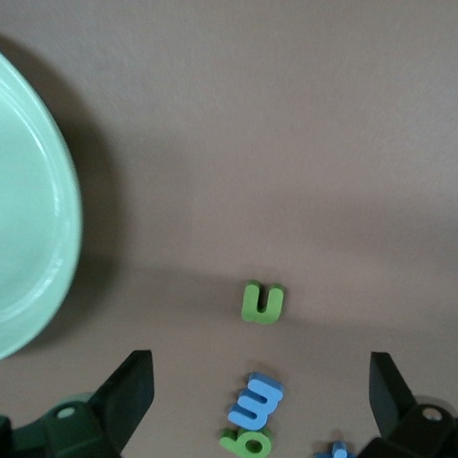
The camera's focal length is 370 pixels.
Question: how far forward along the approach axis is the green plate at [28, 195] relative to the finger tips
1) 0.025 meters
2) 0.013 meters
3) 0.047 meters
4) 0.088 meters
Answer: 3

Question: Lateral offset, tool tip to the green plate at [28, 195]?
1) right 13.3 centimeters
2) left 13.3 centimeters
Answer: 2

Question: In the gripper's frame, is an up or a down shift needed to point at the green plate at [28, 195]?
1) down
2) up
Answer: 2

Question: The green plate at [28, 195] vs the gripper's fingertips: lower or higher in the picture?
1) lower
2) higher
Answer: 2

